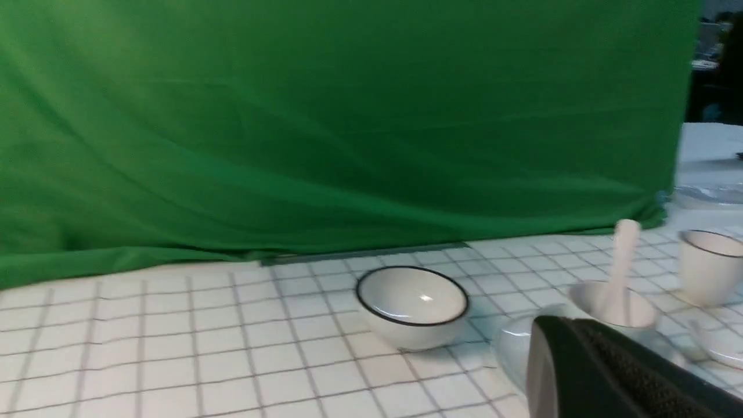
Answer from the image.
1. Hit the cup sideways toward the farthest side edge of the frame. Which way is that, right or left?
left
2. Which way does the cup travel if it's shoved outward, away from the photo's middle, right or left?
right
